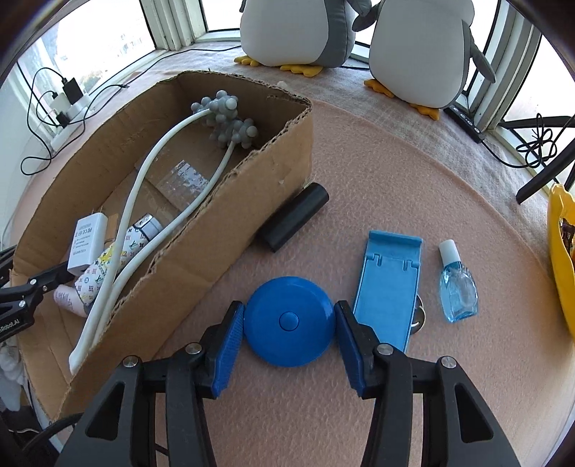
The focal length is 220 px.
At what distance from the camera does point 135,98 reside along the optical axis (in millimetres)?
130

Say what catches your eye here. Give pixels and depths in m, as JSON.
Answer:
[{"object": "cardboard box", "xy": [230, 223], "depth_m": 0.098}, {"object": "blue phone stand", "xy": [390, 284], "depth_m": 0.118}, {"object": "blue round disc", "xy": [289, 322], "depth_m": 0.108}, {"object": "black cylinder", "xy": [293, 221], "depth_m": 0.133}, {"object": "blue liquid bottle", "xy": [458, 287], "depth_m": 0.112}]

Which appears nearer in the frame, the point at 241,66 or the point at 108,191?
the point at 108,191

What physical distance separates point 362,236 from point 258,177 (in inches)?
3.20

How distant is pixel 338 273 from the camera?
133 millimetres

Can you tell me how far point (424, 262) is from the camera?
13.2cm

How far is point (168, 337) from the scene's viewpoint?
0.12 m

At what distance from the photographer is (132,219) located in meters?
0.15

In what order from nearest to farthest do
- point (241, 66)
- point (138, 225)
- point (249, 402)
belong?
point (249, 402) → point (138, 225) → point (241, 66)

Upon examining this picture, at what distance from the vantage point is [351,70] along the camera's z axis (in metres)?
0.24

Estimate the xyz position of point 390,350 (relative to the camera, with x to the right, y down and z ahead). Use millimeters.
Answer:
(39, 39, 73)

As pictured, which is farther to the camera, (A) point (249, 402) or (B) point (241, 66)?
(B) point (241, 66)

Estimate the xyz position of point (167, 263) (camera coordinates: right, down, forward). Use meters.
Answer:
(-0.045, 0.005, 0.075)

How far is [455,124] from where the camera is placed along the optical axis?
0.20 metres

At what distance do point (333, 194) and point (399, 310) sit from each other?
0.09 m

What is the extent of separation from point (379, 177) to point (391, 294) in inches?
3.69

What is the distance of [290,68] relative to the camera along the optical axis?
23.2cm

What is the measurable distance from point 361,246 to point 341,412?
0.10 meters
